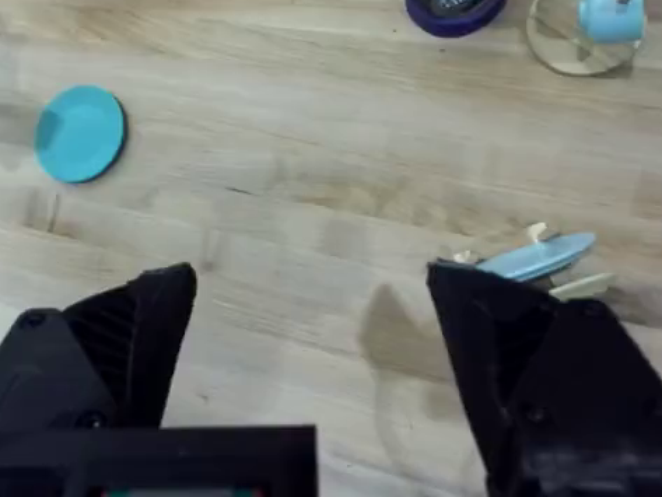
The photo places the turquoise-blue plate near <80, 132> at a depth of 59 centimeters.
Edge to edge, the turquoise-blue plate near <80, 132> spans 12 centimeters.
